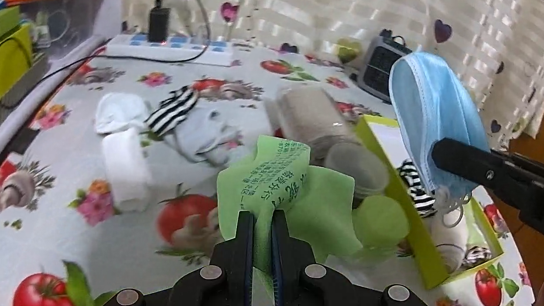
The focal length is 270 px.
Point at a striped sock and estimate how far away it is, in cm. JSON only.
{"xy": [172, 115], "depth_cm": 26.4}
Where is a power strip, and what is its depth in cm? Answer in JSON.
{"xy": [172, 49], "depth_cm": 46.7}
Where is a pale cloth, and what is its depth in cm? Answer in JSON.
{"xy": [206, 132], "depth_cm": 27.0}
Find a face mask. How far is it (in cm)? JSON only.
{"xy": [433, 115], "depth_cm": 12.3}
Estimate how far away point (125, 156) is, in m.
0.25
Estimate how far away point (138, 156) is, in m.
0.25
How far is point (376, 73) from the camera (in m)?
0.54
